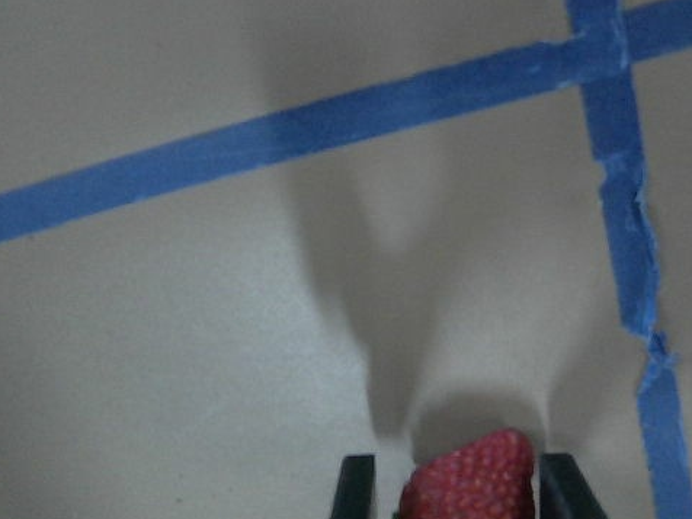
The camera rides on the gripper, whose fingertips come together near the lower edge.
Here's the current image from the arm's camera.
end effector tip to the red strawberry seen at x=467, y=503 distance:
2.3cm
